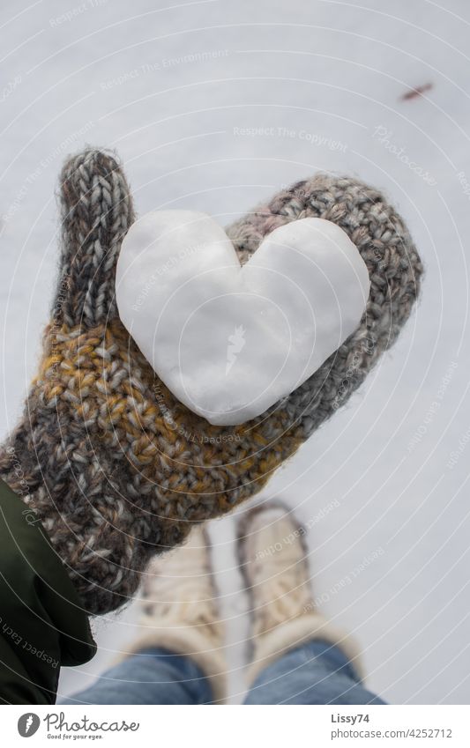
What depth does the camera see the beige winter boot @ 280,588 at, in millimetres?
around 1611mm

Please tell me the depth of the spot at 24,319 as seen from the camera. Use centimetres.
around 150.5cm

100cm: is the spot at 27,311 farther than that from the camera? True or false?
true

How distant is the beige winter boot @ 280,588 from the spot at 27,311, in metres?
around 0.564m

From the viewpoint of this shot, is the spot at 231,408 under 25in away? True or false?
false

